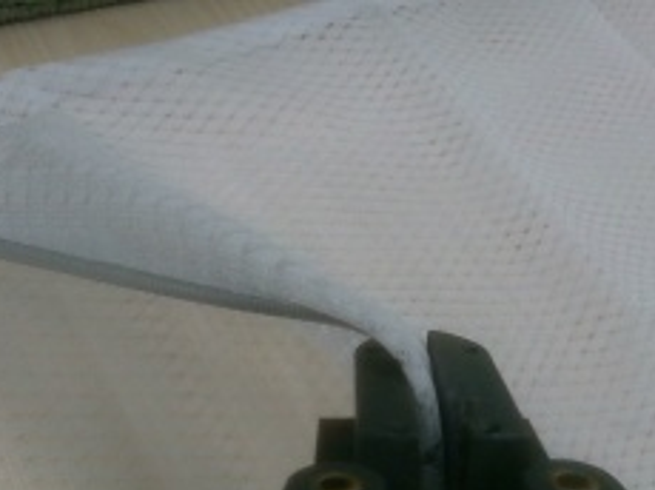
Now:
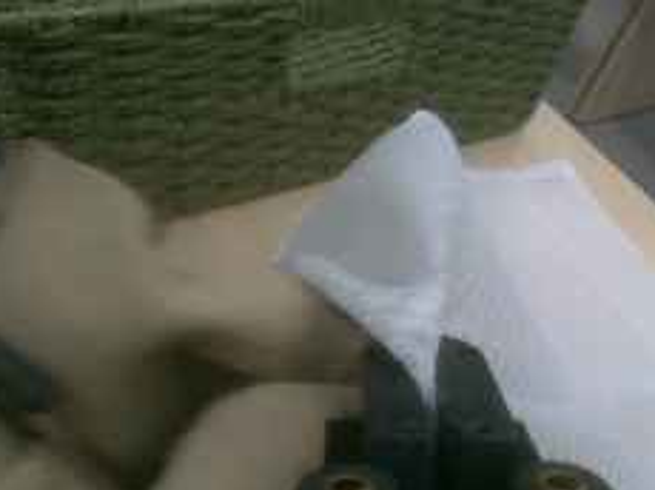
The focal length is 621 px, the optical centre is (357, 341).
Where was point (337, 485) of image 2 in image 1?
on the gripper
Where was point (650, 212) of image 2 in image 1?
out of view
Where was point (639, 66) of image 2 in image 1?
out of view
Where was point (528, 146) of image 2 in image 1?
out of view
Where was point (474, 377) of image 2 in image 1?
on the gripper
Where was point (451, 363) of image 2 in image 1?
on the gripper
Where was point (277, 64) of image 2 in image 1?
out of view
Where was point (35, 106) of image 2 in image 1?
out of view
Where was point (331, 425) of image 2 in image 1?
on the gripper
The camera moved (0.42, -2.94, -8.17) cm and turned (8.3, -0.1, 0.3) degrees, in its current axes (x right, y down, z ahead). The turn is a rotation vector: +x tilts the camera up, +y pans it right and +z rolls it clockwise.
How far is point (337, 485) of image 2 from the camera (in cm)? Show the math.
Match in image 1: it moves with the camera, so can't triangulate
Estimated depth ≈ 7.0 cm
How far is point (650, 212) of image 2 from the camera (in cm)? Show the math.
Match in image 1: out of view, so can't triangulate
Estimated depth ≈ 46.1 cm
